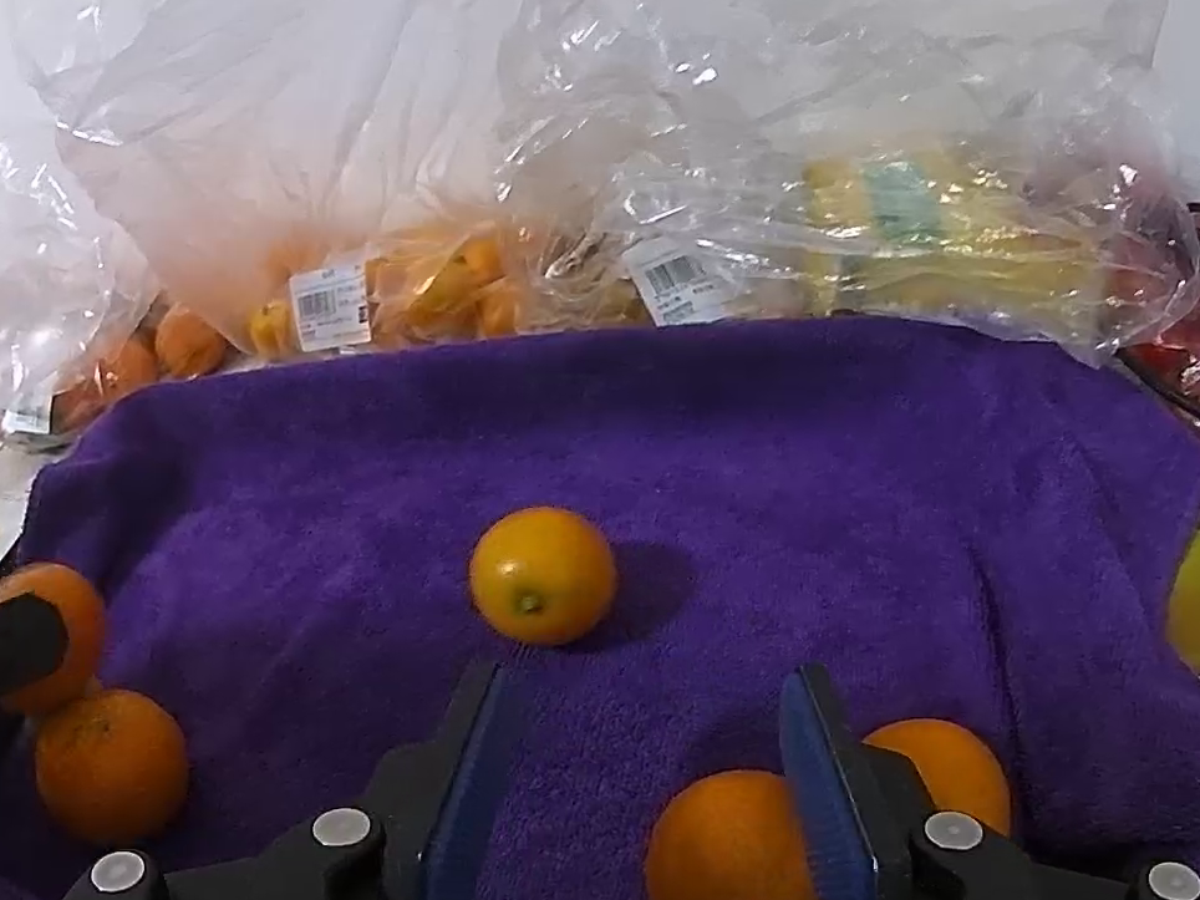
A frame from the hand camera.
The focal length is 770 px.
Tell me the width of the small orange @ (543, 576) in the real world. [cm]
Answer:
The small orange @ (543, 576) is roughly 3.4 cm across.
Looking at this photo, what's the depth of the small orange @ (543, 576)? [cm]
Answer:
The camera sees the small orange @ (543, 576) at a depth of 16.4 cm.
